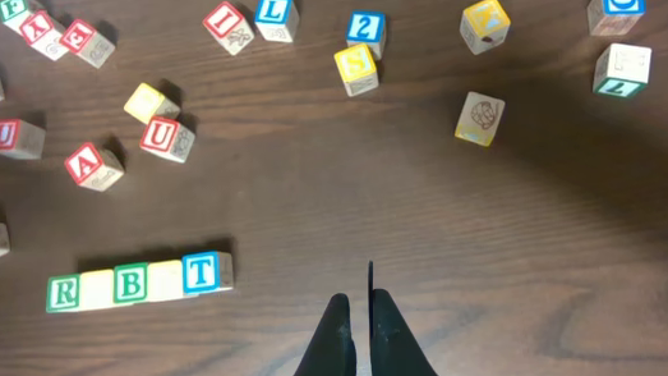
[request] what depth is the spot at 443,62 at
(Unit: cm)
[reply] 37.1
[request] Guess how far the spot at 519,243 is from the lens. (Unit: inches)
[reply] 12.9
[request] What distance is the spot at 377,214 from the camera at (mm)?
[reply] 352
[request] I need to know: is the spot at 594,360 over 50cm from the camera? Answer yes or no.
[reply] no
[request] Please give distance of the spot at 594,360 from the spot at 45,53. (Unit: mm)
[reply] 574
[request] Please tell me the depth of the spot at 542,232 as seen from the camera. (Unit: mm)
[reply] 326
